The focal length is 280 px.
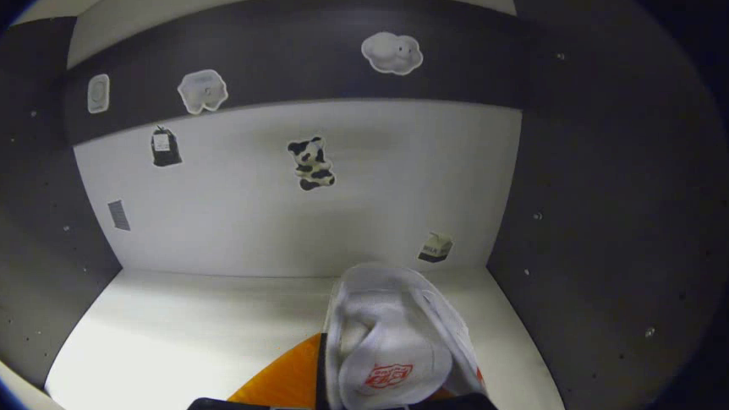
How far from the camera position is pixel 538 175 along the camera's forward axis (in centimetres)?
20.2

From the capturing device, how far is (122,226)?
228 mm

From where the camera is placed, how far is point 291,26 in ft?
0.542

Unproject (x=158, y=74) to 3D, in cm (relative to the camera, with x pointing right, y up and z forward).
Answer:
(-18.0, 13.8, 16.3)

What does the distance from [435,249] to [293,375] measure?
222 millimetres

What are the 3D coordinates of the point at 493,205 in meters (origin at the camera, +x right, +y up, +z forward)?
(0.134, 0.001, 0.259)

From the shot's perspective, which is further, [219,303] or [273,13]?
[219,303]

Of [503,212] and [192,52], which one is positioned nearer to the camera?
[192,52]

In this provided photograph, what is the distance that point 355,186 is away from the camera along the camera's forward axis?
238mm

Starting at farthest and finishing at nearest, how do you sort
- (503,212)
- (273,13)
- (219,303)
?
(503,212) > (219,303) > (273,13)

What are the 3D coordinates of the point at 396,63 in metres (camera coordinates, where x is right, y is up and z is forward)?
(0.028, 0.128, 0.189)

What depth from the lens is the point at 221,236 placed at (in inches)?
9.80

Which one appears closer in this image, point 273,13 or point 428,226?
point 273,13

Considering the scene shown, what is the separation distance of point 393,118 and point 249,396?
224mm

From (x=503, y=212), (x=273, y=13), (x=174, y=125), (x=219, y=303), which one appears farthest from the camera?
(x=503, y=212)

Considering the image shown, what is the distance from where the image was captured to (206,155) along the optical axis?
0.208 meters

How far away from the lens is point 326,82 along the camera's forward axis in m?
0.193

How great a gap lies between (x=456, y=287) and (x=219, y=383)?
0.251 metres

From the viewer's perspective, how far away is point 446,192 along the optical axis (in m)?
0.248

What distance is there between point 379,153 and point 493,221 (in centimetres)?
15.0

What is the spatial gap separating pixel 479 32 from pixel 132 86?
323 millimetres

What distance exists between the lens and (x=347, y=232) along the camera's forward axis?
0.260 metres

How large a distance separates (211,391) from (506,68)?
396 mm
